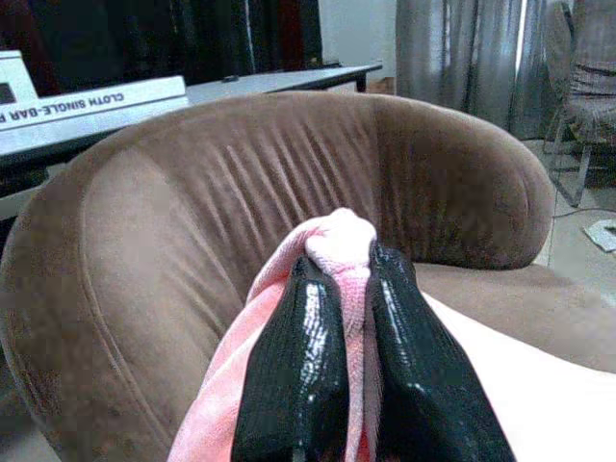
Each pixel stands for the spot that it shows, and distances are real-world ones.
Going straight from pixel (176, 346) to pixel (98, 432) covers eleven centimetres.
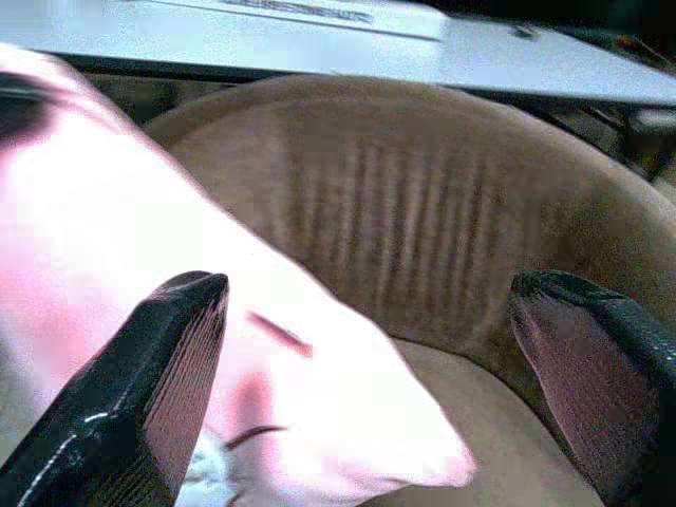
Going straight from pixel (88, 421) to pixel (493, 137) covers sixty-three centimetres.
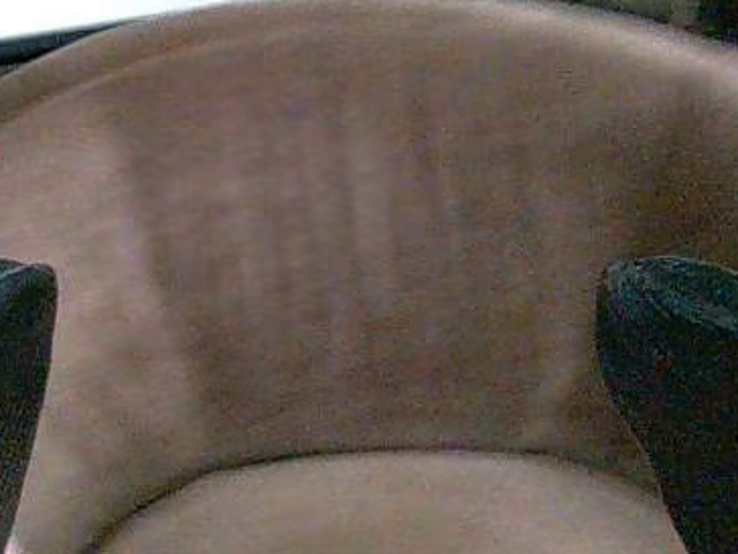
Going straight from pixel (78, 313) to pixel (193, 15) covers twenty-seven centimetres.
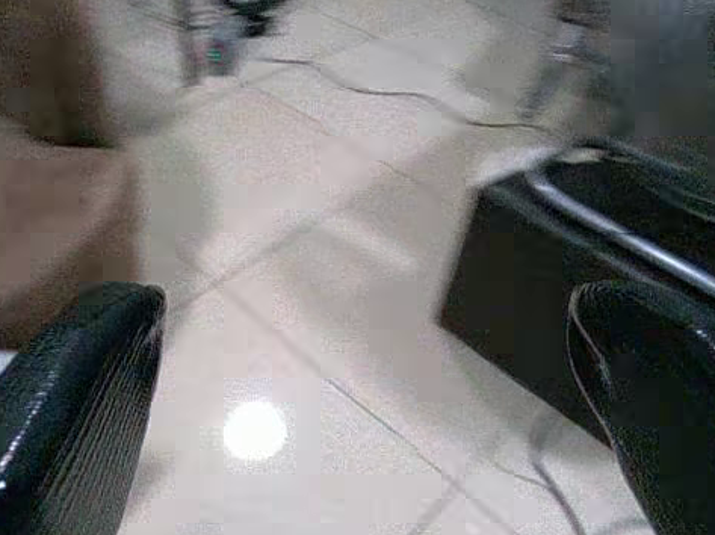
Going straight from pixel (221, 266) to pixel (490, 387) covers fifty-two centimetres.
